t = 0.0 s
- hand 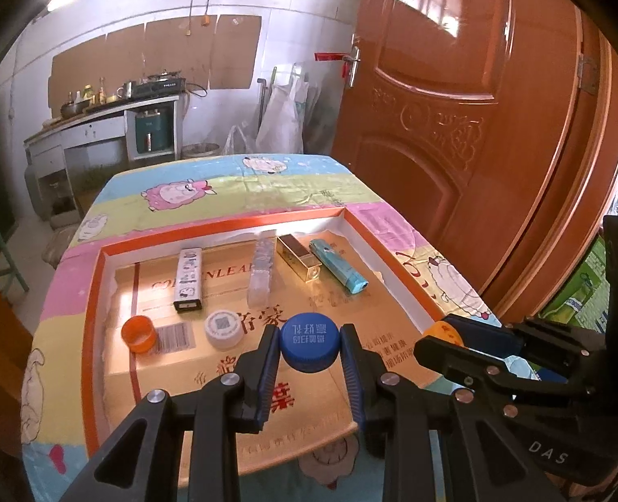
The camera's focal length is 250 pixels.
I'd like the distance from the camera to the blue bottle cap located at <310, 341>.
4.3 inches
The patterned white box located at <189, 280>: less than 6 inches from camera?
no
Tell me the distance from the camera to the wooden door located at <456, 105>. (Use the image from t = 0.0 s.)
18.3 inches
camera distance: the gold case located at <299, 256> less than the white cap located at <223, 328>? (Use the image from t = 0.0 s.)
no
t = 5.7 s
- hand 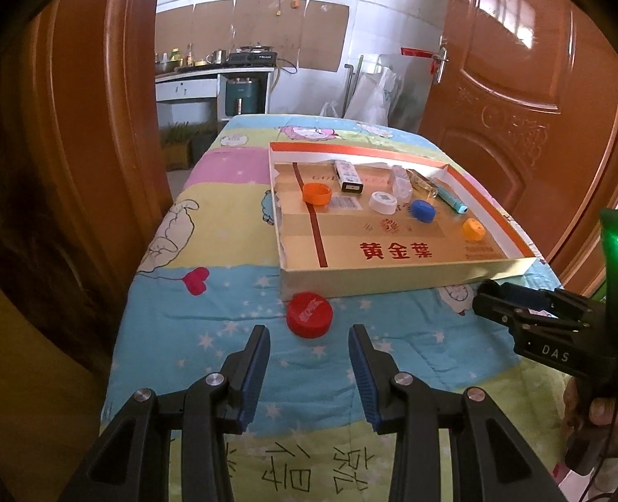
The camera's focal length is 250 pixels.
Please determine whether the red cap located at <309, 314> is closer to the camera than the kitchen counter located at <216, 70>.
yes
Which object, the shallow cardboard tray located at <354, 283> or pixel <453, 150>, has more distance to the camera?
pixel <453, 150>
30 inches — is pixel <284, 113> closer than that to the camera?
no
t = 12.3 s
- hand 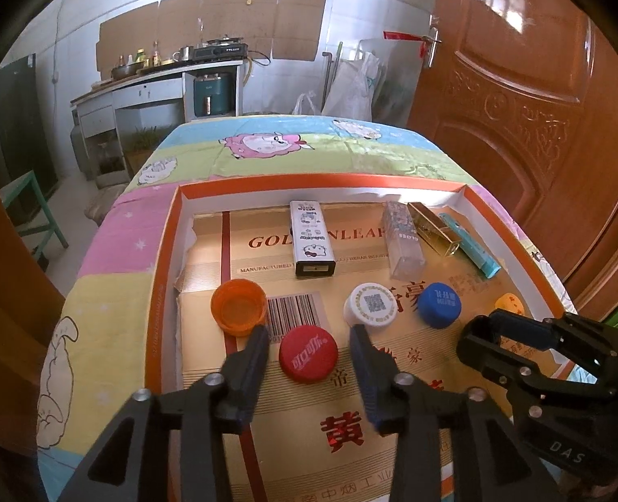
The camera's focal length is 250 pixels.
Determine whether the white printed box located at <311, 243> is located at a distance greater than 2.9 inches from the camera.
yes
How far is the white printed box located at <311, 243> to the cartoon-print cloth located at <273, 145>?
8.7 inches
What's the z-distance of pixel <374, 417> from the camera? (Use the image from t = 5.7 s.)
2.5 inches
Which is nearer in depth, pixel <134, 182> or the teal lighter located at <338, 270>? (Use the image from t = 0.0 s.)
the teal lighter located at <338, 270>
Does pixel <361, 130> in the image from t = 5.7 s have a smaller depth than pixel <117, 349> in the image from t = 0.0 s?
no
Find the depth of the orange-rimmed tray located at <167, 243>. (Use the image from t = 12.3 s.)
5.5 inches
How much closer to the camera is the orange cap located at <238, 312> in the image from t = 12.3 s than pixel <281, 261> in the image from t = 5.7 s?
1.0 inches
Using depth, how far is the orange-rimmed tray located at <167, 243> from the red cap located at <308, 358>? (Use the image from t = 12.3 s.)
4.3 inches
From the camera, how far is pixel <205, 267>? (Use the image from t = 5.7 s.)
7.2 inches
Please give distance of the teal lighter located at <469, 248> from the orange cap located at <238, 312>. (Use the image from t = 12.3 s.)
7.8 inches
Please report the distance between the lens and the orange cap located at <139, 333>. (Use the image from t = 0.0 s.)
6.1 inches
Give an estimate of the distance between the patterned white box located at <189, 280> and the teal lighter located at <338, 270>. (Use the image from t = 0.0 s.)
5.7 inches
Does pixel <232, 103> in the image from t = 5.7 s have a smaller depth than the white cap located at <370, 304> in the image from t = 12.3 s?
no
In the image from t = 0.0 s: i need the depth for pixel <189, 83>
53.8 inches
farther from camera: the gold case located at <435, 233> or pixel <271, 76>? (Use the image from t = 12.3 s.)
pixel <271, 76>
